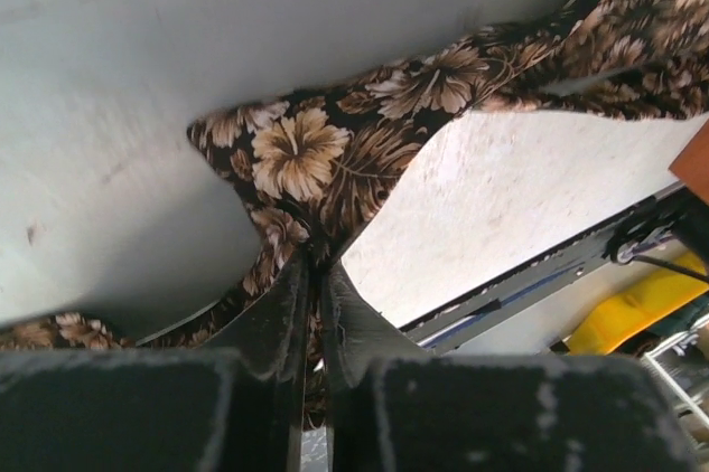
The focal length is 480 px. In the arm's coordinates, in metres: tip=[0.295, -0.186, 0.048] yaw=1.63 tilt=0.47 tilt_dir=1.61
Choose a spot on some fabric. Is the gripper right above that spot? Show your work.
Fabric: at (314, 148)
Spot straight below the gripper: (265, 178)
Gap right in the picture ~ 0.008 m
Gap up in the picture ~ 0.032 m
Picture right, in the arm's axes = (cos(yaw), sin(yaw)) = (cos(1.63), sin(1.63)) = (-0.059, 0.998)
Picture up, in the arm's axes = (-sin(yaw), cos(yaw)) = (-0.998, -0.059)
Move = gap right * picture right + gap up * picture up = 0.008 * (-0.059, 0.998) + 0.032 * (-0.998, -0.059) = (-0.032, 0.006) m
New position = tip + move = (0.295, -0.186) + (-0.032, 0.006) = (0.263, -0.180) m
Distance to move = sqrt((-0.032)**2 + 0.006**2) = 0.033 m
Lined up (within 0.02 m)? 0.033 >= 0.02, so no
